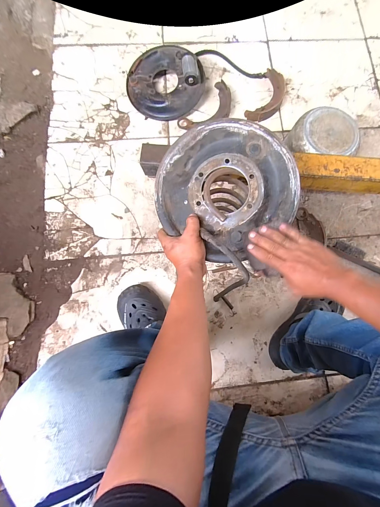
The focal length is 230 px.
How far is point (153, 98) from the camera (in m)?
0.740
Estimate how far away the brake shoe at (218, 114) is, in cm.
80.2
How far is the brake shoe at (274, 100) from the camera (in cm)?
81.9
